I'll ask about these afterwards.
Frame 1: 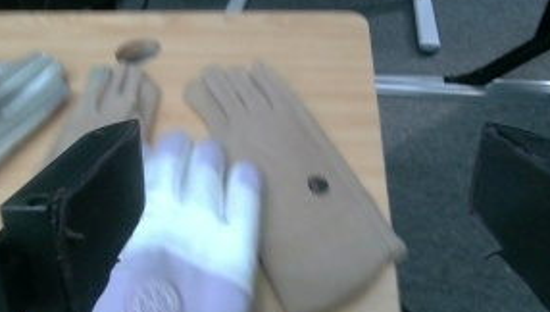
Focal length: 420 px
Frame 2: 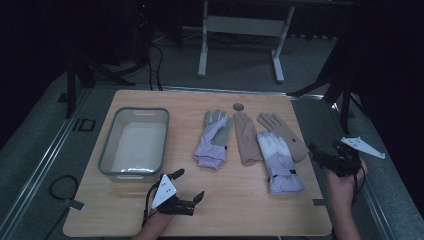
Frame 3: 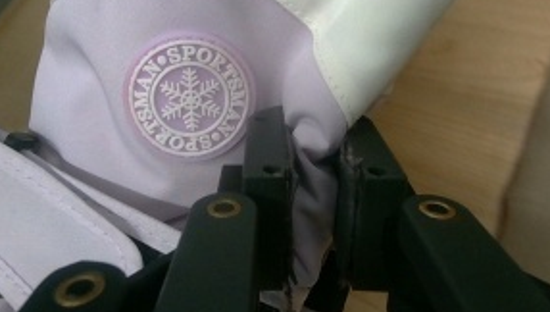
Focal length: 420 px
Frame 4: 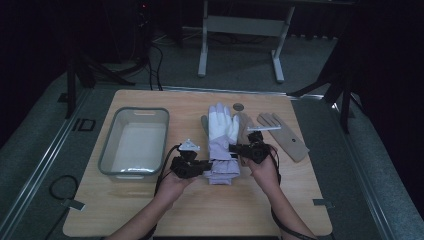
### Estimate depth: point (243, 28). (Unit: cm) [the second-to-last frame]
8.5 centimeters

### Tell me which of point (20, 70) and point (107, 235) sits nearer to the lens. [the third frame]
point (107, 235)

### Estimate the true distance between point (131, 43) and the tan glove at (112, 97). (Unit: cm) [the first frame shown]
12.0 centimeters

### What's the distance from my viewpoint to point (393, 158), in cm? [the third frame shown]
8.2 centimeters

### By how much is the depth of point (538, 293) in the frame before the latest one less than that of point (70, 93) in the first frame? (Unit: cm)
34.8 centimeters

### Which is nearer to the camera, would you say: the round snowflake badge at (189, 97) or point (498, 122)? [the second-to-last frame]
the round snowflake badge at (189, 97)

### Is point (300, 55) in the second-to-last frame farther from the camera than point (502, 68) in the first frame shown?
no

